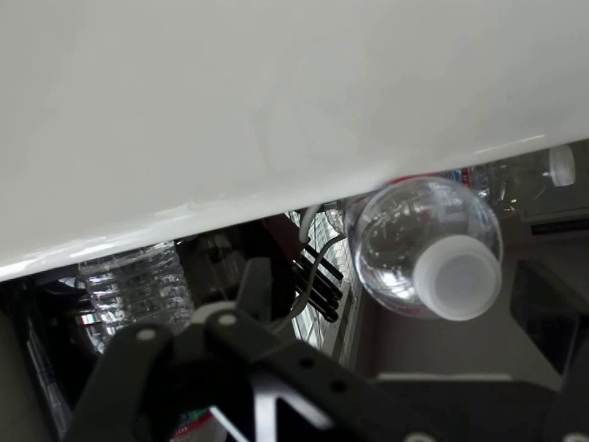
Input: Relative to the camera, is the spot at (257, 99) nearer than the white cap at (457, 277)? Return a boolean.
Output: false
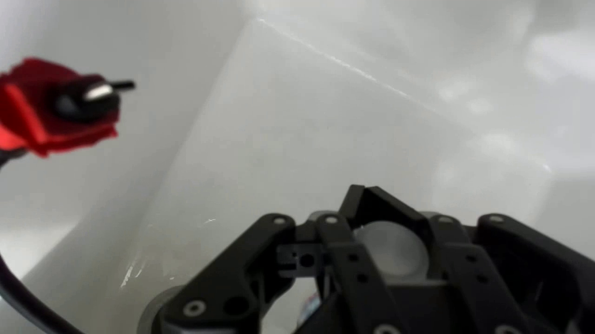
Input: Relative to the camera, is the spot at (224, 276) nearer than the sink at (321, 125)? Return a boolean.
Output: true
